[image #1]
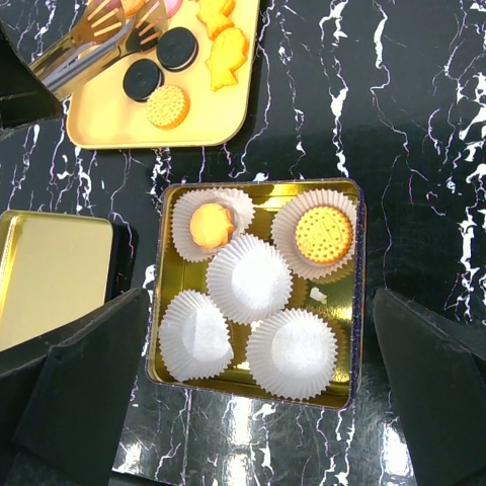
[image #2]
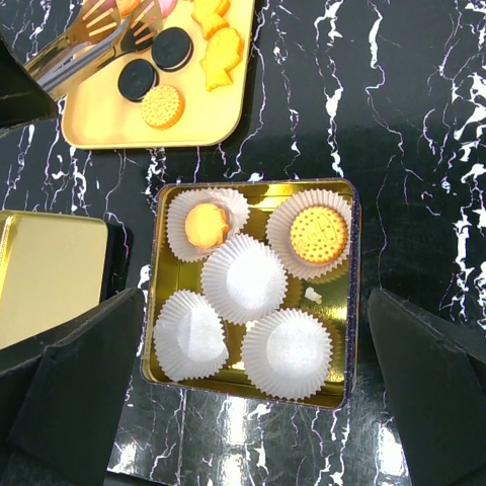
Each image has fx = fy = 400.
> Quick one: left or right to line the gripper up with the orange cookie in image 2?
right
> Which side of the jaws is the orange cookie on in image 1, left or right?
right
